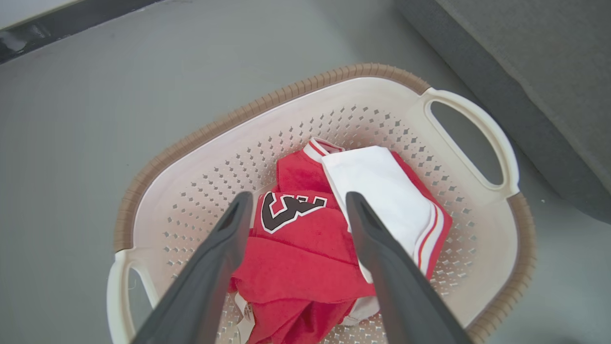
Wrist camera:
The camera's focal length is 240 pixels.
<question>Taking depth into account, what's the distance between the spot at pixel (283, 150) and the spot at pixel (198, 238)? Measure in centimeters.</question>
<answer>14.0 centimeters</answer>
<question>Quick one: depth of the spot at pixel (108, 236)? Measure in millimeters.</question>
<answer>315 millimeters</answer>
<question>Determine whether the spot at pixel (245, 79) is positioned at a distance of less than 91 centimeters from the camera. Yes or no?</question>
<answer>yes</answer>
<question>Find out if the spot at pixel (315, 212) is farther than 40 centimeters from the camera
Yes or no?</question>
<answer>no</answer>
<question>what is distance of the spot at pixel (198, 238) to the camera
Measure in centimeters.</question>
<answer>25.8 centimeters</answer>
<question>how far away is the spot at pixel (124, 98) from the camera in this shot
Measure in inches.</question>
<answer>15.4 inches</answer>
